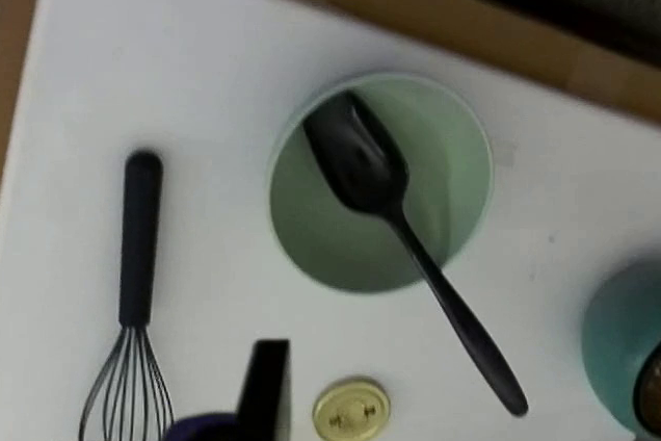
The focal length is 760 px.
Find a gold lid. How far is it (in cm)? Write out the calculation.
Pixel: (349, 416)
Endpoints: (313, 412), (389, 412)
Size in the image = 389 − 313 = 76 px
True size ≈ 6.6 cm
Depth = focal length × true size ÷ size in the image = 760 × 6.6 ÷ 76 = 66.0 cm
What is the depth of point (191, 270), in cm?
55.0
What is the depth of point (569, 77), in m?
0.59
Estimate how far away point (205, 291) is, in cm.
56.0
